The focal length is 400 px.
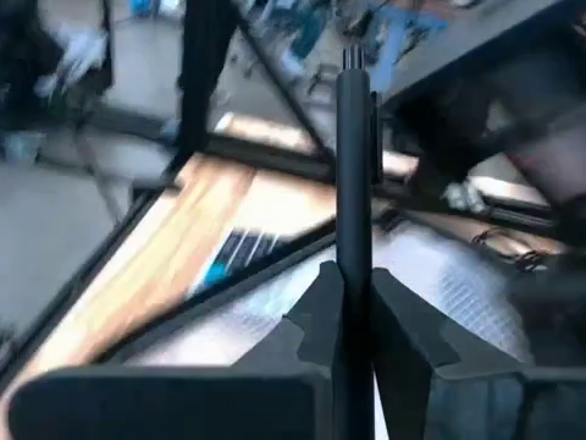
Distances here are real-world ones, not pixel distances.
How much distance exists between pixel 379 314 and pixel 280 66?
1.575 ft

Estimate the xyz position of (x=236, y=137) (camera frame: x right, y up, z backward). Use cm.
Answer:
(-8.8, 13.0, -63.2)

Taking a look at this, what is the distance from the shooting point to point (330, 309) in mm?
78

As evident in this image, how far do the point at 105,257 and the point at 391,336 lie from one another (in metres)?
0.379

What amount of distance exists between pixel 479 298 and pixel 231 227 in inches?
11.71

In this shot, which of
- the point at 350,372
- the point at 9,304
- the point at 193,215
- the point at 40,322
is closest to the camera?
the point at 350,372

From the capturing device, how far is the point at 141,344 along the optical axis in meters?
0.322

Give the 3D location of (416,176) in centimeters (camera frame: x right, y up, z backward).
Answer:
(19.2, 6.7, -60.1)

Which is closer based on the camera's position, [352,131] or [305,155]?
[352,131]

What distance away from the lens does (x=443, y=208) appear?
1.915 ft

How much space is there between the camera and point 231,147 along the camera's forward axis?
607 millimetres

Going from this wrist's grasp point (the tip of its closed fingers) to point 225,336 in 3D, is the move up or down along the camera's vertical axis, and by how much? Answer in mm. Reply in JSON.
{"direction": "down", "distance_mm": 80}

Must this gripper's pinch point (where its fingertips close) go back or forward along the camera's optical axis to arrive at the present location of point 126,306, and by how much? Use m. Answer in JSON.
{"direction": "forward", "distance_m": 0.243}

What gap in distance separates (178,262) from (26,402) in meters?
0.382

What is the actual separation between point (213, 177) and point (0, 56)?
147.8 centimetres

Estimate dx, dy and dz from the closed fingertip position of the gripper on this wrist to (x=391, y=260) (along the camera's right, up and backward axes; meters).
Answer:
(0.100, -0.030, -0.361)

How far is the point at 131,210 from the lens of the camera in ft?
1.522

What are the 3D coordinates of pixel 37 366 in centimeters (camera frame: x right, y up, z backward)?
(-18.2, -10.4, -29.3)

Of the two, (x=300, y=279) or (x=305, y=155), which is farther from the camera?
(x=305, y=155)

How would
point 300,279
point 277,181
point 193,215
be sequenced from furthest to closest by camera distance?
point 277,181 > point 193,215 > point 300,279

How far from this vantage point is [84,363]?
301 mm

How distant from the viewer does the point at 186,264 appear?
406 mm

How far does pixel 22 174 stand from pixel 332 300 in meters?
1.931

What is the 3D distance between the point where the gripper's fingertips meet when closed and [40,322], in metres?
0.307

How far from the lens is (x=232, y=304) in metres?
0.368

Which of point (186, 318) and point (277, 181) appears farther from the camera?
point (277, 181)

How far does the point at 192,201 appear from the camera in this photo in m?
0.501
